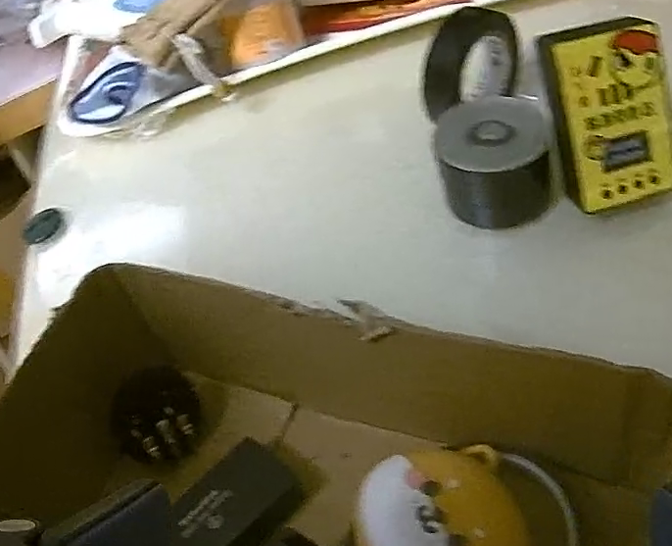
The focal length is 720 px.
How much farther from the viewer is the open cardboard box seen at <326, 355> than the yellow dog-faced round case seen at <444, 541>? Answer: Around 6 cm deeper.
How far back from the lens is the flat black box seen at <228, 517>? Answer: Approximately 27 cm.
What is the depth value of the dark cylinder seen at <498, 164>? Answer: About 33 cm from the camera.
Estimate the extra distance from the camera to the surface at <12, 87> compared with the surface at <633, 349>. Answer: About 54 cm further away.
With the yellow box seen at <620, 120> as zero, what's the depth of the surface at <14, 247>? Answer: 60 cm more distance.
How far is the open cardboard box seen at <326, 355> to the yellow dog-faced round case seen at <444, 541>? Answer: Straight line: 8 cm.
